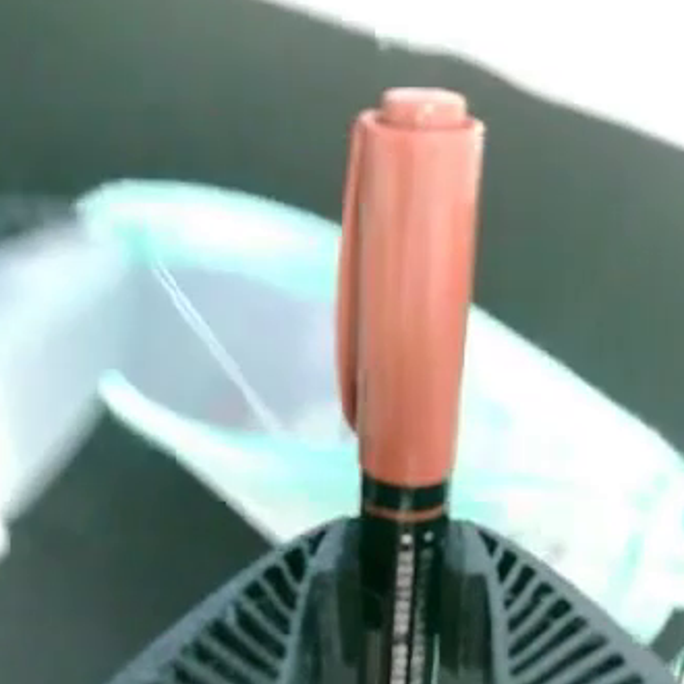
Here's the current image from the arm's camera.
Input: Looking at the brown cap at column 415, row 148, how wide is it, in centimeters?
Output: 1.7
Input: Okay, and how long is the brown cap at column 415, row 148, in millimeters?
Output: 50
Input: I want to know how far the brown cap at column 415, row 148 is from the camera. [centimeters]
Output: 10.5
